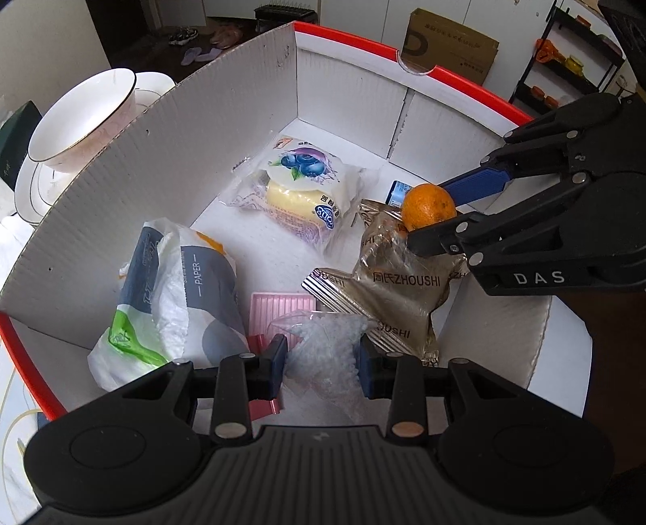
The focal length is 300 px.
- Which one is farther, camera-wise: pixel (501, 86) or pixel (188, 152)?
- Pixel (501, 86).
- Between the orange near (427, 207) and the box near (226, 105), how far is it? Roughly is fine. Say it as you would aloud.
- Six inches.
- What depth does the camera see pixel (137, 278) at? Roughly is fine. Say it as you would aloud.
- Five inches.
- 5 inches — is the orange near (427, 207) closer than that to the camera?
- No.
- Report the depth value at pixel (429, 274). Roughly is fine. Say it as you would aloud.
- Seven inches.
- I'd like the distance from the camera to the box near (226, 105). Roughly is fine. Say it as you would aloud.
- Seven inches.
